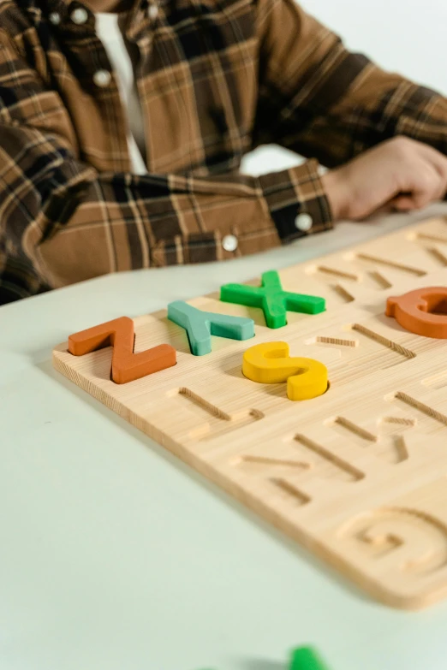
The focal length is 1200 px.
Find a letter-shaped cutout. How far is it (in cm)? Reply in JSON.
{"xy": [122, 350], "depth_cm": 64.2}
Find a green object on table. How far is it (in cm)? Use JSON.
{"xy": [272, 299], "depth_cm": 68.8}
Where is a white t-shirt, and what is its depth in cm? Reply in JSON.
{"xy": [124, 86], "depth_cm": 90.9}
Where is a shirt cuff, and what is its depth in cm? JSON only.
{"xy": [297, 201], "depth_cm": 82.8}
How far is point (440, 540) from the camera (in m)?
0.51
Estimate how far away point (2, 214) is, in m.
0.82
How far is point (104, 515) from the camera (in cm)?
54.8
